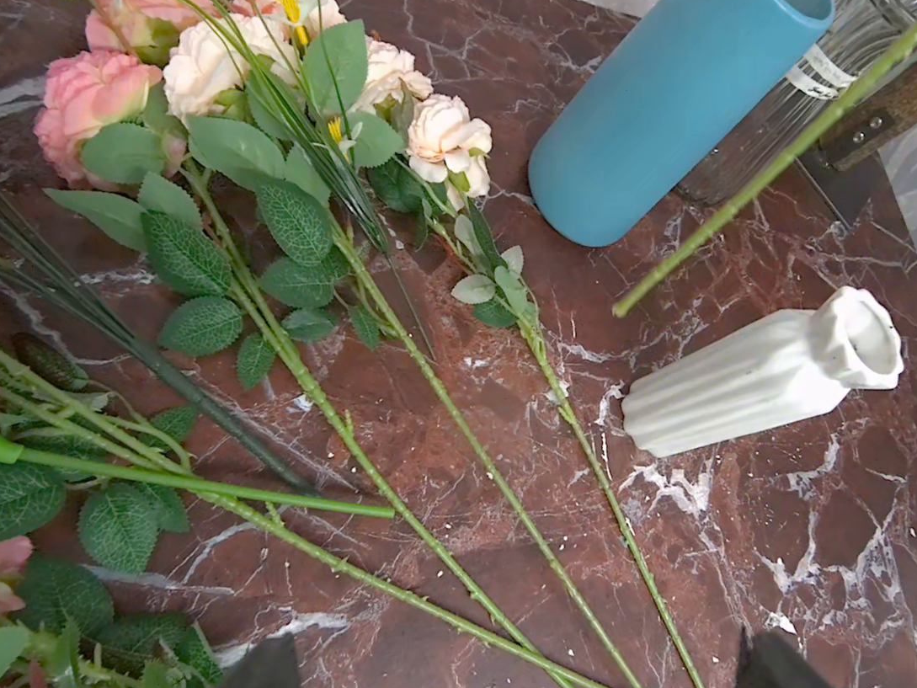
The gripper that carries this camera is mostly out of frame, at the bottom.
Q: How big is the gap between the gripper tips and the blue vase at pixel 668,85?
A: It measures 31.8 centimeters.
Q: How far left/right must the TCP travel to sit in line with the white ribbed vase at pixel 765,376?
A: Probably 13.8 centimeters right.
Q: Along the direction of approach, how far does the white ribbed vase at pixel 765,376 lie ahead of the tips?
A: The white ribbed vase at pixel 765,376 is 21.2 centimeters ahead.
